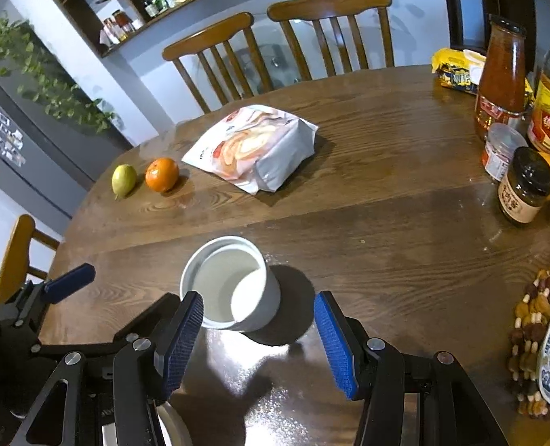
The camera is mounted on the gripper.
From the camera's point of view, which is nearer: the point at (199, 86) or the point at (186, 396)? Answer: The point at (186, 396)
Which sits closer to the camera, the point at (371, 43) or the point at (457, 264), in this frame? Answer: The point at (457, 264)
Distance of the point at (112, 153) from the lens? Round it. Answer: About 124 cm
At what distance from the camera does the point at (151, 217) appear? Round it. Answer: About 39 cm
